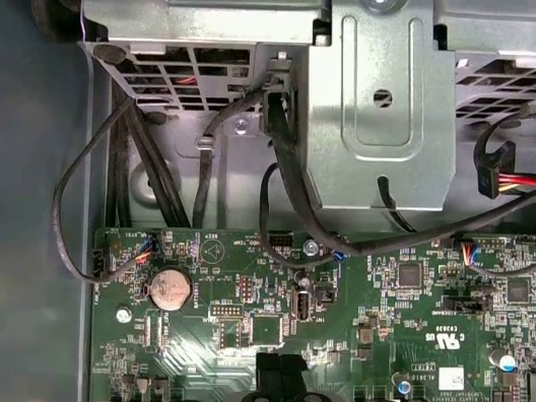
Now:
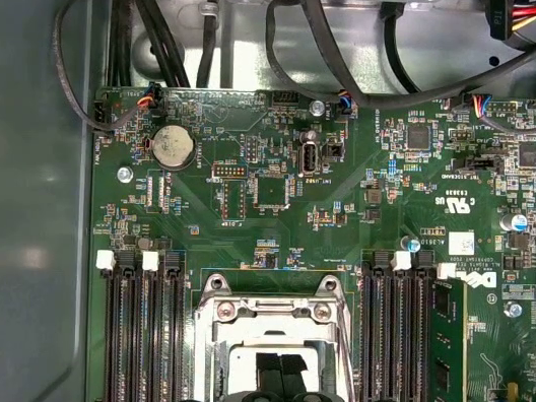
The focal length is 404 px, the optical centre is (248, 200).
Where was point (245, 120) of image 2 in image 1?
[240, 260]
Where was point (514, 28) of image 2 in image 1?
[500, 190]
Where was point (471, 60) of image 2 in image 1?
[462, 188]
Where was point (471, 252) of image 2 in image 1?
[461, 387]
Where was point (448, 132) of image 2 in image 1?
[438, 269]
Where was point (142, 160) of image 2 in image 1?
[140, 301]
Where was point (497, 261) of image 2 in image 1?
[487, 396]
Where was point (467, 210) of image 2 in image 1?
[457, 346]
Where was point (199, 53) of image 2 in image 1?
[195, 182]
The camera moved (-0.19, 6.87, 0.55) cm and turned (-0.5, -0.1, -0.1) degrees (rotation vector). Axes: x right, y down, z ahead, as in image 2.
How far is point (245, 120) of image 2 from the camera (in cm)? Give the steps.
Same point in image 1: (240, 260)
Lens distortion: small
With the camera's turn undone = (240, 260) rotated by (0.5, 0.1, 0.1) degrees = (241, 256)
Disparity in y = 256 - 120 = 136 px
Pixels from centre = 256 - 200 = 56 px
Depth = (focal length · move down - pixels from centre · move ahead) / disparity = (404 · 6.87 - 56 · 0.55) / 136 = (2775.48 - 30.8) / 136 = 2744.68 / 136 = 20.2 cm
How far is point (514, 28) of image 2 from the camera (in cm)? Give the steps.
Same point in image 1: (500, 190)
Lens distortion: small
With the camera's turn undone = (500, 190) rotated by (0.5, 0.1, 0.1) degrees = (501, 187)
Disparity in y = 187 - 28 = 159 px
Pixels from centre = 187 - 200 = -13 px
Depth = (focal length · move down - pixels from centre · move ahead) / disparity = (404 · 6.87 - (-13) · 0.55) / 159 = (2775.48 - (-7.15)) / 159 = 2782.63 / 159 = 17.5 cm
